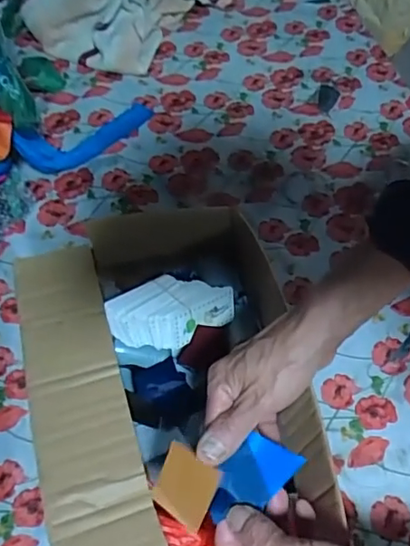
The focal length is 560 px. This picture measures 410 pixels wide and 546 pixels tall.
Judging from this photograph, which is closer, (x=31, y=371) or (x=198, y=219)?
(x=31, y=371)

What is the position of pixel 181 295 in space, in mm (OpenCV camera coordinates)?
(-22, 23, 565)

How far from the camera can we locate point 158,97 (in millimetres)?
874

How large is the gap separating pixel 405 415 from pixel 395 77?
1.827ft

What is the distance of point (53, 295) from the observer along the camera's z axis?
1.911ft

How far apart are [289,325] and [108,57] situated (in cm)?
67.0

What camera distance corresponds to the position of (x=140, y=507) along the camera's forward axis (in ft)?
1.521

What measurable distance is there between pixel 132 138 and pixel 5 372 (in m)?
0.375

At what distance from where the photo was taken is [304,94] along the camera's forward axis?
2.791 feet

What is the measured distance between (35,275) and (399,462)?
0.417m

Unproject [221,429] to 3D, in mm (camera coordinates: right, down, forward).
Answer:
(12, 110, 390)

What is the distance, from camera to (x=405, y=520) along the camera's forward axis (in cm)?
50.0

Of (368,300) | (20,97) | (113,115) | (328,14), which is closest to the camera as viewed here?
(368,300)

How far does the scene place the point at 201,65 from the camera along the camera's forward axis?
911 millimetres

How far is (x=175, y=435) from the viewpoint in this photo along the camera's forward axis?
1.836 ft

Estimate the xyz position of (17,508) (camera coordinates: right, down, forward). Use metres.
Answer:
(-0.178, 0.227, 0.555)

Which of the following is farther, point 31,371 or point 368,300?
point 31,371

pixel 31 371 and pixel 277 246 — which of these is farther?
pixel 277 246

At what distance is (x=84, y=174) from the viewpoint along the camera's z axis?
78.9 centimetres

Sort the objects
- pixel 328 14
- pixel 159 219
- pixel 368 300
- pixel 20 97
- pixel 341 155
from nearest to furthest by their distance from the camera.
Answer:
1. pixel 368 300
2. pixel 159 219
3. pixel 20 97
4. pixel 341 155
5. pixel 328 14

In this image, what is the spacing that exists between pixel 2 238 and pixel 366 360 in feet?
1.578

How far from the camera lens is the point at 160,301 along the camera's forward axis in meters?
0.562

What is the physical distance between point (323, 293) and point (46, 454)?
0.891 feet
